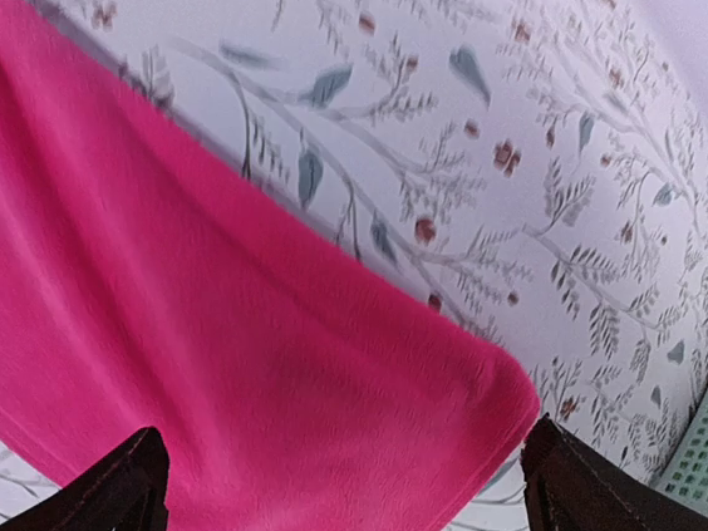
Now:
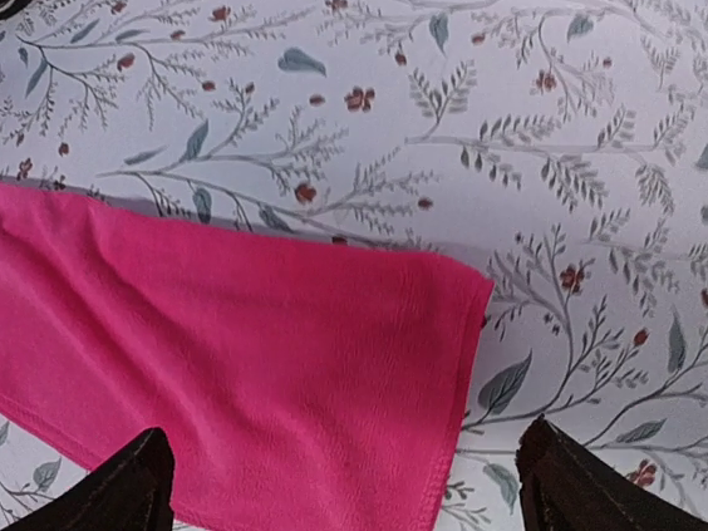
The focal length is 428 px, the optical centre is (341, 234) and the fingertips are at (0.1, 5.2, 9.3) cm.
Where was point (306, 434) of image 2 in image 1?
[331, 486]
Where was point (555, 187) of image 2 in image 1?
[593, 330]
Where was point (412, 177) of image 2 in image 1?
[514, 267]
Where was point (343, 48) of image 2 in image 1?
[511, 88]
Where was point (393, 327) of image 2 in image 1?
[449, 408]
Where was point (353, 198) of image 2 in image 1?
[464, 262]
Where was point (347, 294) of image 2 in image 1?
[426, 365]
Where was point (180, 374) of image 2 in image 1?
[207, 381]
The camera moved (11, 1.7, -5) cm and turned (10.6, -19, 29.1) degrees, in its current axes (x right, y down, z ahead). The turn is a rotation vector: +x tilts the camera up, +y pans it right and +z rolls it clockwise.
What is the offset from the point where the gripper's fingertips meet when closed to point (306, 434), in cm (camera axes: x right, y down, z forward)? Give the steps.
Match in image 1: (331, 486)
Lens distortion: significant, but it mostly cancels in the depth
Corrected for the turn = (331, 486) rotated by (-10.6, 19, -29.1) degrees = (666, 565)
Parallax in x = 666 - 306 = 360 px
Pixels from centre = 666 - 341 = 325 px
Depth = (focal length × move right - pixels from centre × move ahead) / parallax = (428 × 11 - 325 × (-5)) / 360 = (4708 - (-1625)) / 360 = 6333 / 360 = 17.6 cm
Right of the camera ≈ -1.5 cm
Down from the camera ≈ 8.9 cm
From the fingertips = (right, down, depth) - fingertips = (-1.5, 8.9, 17.6) - (0.1, 5.2, 9.3) = (-1.6, 3.7, 8.3) cm
Between the fingers? no
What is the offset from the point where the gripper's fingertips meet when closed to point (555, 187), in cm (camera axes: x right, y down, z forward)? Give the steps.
Match in image 1: (593, 330)
Lens distortion: too large to triangulate
Depth ≈ 19.5 cm
Right of the camera ≈ 10.7 cm
Down from the camera ≈ -2.3 cm
From the fingertips = (right, down, depth) - fingertips = (10.7, -2.3, 19.5) - (0.1, 5.2, 9.3) = (10.6, -7.5, 10.2) cm
Between the fingers? no
